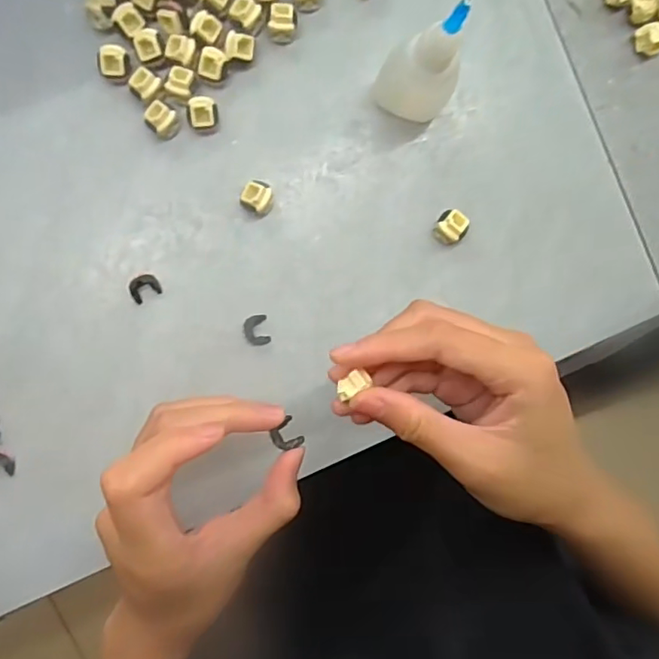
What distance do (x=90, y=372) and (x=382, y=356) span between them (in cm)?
16.4

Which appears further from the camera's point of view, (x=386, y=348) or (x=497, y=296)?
(x=497, y=296)

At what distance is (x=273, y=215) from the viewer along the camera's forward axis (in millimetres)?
300

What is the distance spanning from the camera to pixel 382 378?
10.11 inches

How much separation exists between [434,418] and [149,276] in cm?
16.4

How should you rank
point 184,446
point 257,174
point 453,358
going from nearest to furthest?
point 184,446
point 453,358
point 257,174

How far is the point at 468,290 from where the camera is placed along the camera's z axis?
31.0cm

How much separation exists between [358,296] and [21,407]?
19.2 centimetres

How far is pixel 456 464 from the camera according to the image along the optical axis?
0.754 ft

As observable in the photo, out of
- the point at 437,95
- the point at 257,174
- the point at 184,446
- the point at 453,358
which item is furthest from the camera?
the point at 257,174

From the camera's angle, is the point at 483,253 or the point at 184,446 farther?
the point at 483,253

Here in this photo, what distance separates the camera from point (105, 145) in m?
0.288

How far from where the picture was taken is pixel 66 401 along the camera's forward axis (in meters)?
0.291

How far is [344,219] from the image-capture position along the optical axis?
0.301m

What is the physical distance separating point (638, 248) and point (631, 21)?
0.120 m

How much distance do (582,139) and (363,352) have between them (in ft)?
0.608

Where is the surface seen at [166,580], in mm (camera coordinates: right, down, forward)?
(-65, 99, 211)

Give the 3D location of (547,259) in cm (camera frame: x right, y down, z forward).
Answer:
(11.9, -3.8, 31.4)

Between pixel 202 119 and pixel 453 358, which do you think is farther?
pixel 202 119

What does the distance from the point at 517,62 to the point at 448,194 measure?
0.079 m

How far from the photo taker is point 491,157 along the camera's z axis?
0.309 m

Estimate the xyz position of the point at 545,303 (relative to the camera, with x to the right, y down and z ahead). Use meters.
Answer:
(0.119, -0.014, 0.316)

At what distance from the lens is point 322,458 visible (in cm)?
30.8
